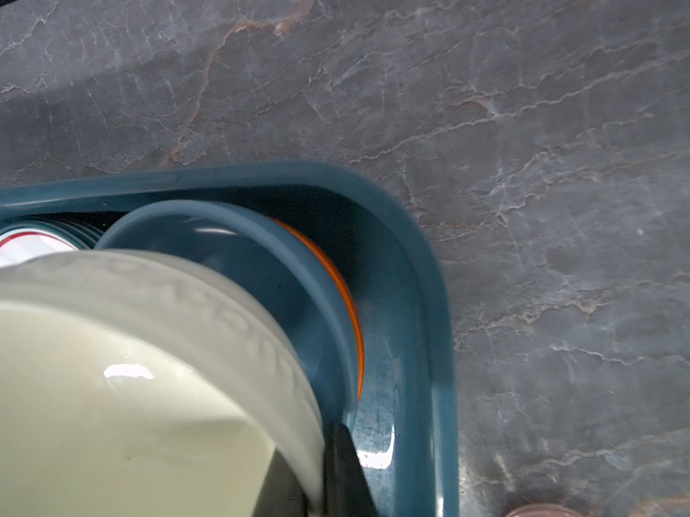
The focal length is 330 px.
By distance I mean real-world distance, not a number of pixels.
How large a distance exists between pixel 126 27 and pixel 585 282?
29.5 centimetres

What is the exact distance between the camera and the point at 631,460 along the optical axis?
16.6cm

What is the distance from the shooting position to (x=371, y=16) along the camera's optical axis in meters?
0.164

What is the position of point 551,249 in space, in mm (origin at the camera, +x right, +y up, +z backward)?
(94, 4, -161)

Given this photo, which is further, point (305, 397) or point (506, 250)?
point (506, 250)

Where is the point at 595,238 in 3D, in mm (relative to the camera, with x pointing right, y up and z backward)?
(110, 8, -157)

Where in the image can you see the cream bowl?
[84, 395]

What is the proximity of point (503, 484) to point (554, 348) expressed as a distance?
7.5 cm

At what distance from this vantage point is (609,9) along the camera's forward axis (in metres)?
0.144

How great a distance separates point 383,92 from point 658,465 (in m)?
0.207

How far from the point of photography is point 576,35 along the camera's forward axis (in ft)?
0.486

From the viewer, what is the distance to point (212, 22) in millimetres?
183

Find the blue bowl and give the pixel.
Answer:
(260, 269)

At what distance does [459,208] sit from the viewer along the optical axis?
0.167 metres

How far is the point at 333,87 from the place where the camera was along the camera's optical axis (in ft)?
0.566

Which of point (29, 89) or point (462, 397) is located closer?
point (462, 397)

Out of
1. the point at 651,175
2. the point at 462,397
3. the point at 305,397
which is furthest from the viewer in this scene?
the point at 462,397

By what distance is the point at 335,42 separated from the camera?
0.556 feet

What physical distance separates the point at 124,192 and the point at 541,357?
0.202 m
